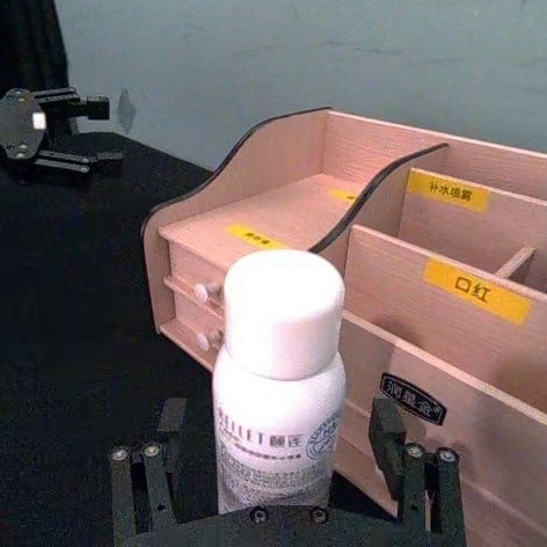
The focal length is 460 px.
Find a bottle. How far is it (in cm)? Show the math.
Location: (278, 385)
Edge pixels: (212, 381), (344, 381)
Size in the image = 344 - 212 = 132 px
True size ≈ 4.2 cm
Depth = focal length * true size / size in the image = 460 * 4.2 / 132 = 14.6 cm
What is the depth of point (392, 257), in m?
0.25
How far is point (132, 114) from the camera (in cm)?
77.9
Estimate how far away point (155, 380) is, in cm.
29.8
